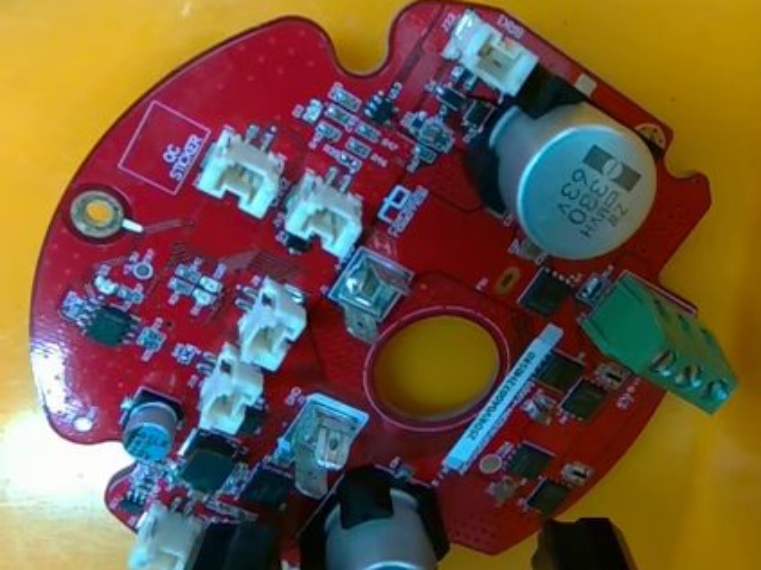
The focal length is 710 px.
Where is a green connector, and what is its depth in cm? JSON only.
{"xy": [662, 337], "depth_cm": 8.5}
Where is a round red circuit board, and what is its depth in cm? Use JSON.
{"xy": [387, 299], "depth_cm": 9.2}
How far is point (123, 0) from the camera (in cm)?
9.1
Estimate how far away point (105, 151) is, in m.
0.081
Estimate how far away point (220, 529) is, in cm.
9.7
